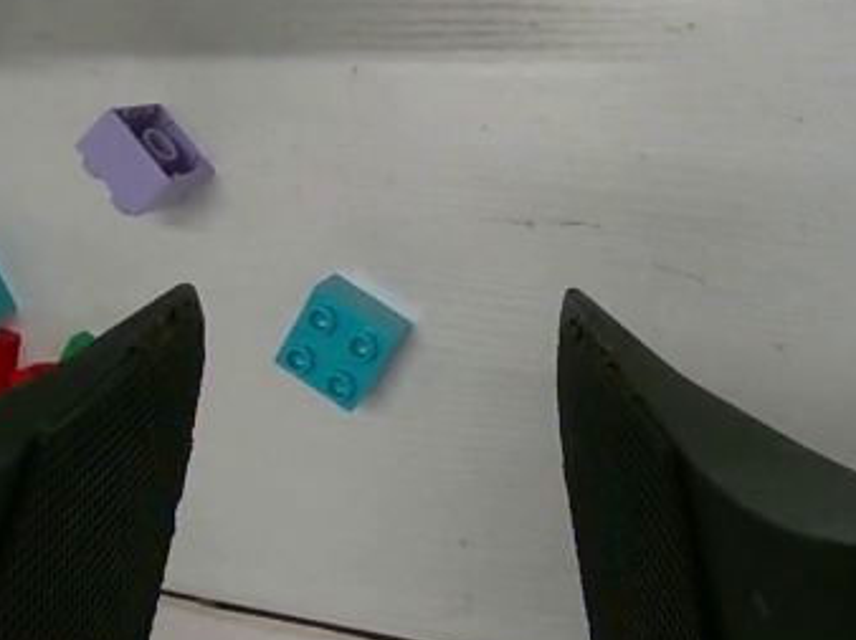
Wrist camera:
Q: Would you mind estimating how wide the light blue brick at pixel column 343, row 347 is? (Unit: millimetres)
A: 33 mm
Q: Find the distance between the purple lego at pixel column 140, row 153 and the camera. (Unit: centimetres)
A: 32.1 cm
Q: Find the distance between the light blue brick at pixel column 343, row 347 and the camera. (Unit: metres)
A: 0.325 m
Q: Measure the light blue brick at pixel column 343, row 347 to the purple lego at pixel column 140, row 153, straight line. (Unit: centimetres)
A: 9.1 cm
